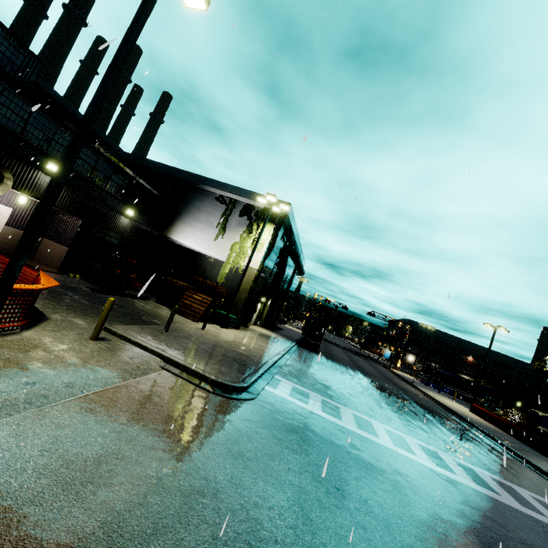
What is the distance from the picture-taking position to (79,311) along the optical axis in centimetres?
1059

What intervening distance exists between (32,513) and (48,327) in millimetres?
6287

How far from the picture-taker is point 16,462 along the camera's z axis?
11.7 ft

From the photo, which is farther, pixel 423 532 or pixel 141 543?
pixel 423 532

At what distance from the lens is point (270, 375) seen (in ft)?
41.4

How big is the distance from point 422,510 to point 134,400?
712cm

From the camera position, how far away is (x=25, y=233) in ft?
18.4

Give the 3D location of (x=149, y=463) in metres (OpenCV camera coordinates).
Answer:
(-2.03, 3.10, 4.47)

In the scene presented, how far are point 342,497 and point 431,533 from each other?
1.99 metres

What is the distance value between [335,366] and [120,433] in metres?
22.2

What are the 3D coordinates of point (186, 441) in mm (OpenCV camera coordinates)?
(-1742, 3322, 5438)

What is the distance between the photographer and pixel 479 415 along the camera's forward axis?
2797 cm

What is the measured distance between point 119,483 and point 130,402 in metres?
2.36

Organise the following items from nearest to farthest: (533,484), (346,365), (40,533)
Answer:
(40,533), (533,484), (346,365)

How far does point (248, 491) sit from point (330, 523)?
152 centimetres

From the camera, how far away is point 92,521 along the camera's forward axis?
3.23m

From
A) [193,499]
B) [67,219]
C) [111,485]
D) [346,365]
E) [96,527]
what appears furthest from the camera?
[346,365]

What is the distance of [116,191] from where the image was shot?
18484 mm

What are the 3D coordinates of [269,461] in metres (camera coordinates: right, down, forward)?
(-0.10, 4.03, 5.87)

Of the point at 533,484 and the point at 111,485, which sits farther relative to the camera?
the point at 533,484

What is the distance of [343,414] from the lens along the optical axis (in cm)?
1136

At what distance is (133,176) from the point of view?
19109mm

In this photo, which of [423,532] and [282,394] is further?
[282,394]
